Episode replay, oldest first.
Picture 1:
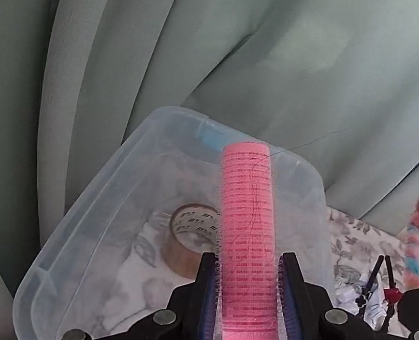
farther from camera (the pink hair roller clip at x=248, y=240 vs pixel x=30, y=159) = Pixel x=30, y=159
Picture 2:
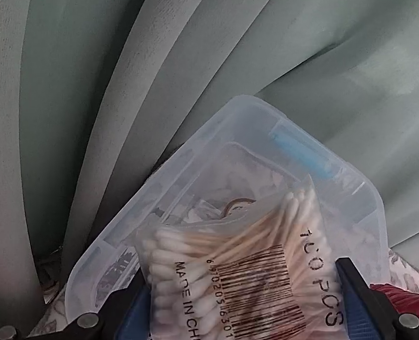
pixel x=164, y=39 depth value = 22.8 centimeters
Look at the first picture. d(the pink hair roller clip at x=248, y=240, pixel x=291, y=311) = 3.2 centimeters
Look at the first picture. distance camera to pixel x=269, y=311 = 9.9 centimeters
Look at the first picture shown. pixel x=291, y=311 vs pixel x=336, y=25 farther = Pixel x=336, y=25
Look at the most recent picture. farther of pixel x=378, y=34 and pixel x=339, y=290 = Pixel x=378, y=34
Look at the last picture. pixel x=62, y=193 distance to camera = 39.2 centimeters
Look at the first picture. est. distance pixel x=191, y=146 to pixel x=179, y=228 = 10.8 centimeters
